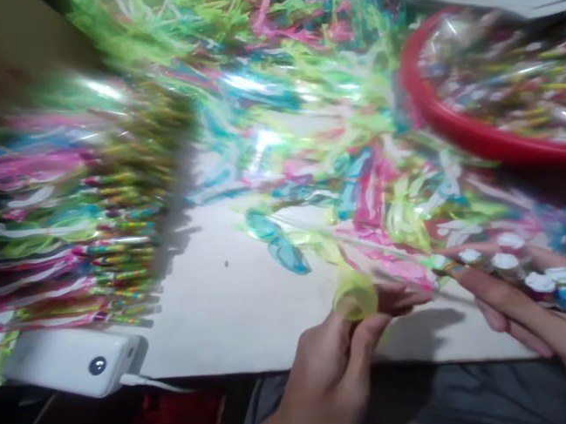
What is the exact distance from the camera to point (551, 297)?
5.59 inches

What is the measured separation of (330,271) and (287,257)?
2.29 inches

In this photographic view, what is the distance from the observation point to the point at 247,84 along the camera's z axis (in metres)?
0.457

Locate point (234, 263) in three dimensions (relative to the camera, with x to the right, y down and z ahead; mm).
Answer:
(-60, 87, 389)

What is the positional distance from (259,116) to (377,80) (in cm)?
21.1

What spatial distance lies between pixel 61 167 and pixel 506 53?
570 millimetres

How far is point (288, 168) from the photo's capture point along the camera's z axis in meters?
0.375

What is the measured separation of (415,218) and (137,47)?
2.215ft

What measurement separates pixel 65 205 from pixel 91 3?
0.544 metres

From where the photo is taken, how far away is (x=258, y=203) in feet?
1.287

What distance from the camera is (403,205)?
11.85 inches

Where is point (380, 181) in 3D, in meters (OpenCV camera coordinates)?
(0.118, -0.048, 0.317)

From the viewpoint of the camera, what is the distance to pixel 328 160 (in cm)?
33.3

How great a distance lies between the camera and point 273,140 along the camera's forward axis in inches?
17.09

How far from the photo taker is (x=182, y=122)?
0.500 metres

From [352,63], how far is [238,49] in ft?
0.796

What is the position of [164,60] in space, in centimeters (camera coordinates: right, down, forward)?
(-23.0, -39.0, 51.7)

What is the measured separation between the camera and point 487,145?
0.755ft
